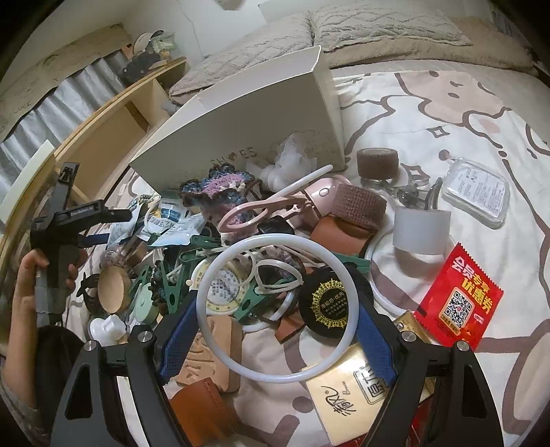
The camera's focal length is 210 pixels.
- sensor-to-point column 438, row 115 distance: 211mm
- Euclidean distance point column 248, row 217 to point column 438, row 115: 317mm
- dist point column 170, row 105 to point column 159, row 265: 1024mm
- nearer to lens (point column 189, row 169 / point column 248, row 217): point column 248, row 217
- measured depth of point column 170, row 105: 817mm
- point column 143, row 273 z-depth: 250mm
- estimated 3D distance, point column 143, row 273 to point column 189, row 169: 158mm
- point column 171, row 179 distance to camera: 287mm
